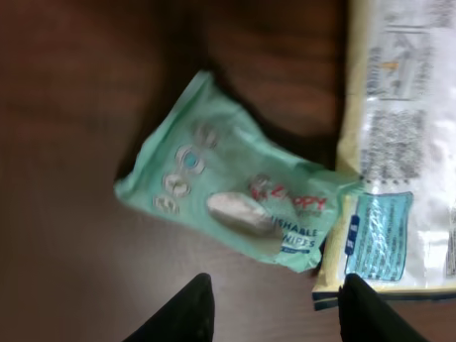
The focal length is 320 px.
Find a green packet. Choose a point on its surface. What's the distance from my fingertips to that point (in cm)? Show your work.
Where the fingertips would meet: pixel (270, 292), depth ~ 9.5 cm
Green packet: pixel (215, 179), depth ~ 15.6 cm
Forward = object depth - fingertip depth = 15.6 - 9.5 = 6.1 cm
Right of the fingertips ~ -2.7 cm
Down from the fingertips ~ -3.3 cm
Total distance = sqrt(forward**2 + right**2 + down**2) = sqrt(6.1**2 + (-2.7)**2 + (-3.3)**2) = 7.4 cm
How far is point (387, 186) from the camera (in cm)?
16.7
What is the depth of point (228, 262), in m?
0.203
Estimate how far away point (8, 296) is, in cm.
17.8
